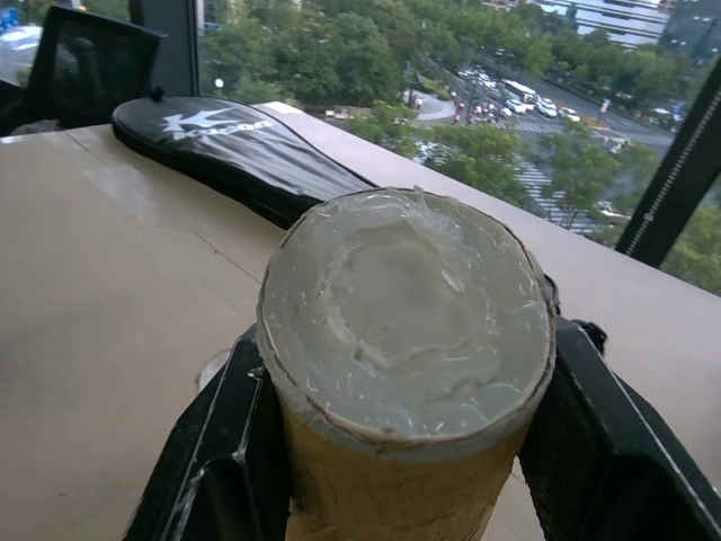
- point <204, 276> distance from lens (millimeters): 397
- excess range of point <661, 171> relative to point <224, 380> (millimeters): 835
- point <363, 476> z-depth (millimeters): 62
